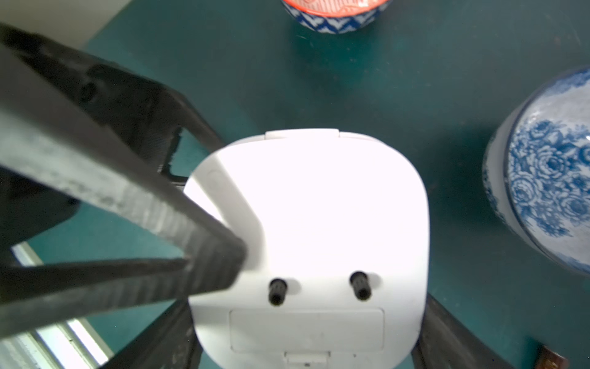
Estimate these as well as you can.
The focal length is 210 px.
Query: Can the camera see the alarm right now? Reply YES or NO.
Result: YES.
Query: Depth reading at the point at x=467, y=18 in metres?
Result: Looks like 0.188 m.
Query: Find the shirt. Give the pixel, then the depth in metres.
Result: The camera can't see the shirt from here.
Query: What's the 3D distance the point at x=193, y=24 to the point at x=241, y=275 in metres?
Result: About 0.243 m, straight-line.
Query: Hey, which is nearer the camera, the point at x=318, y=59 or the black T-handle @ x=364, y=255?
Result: I can't spot any black T-handle.
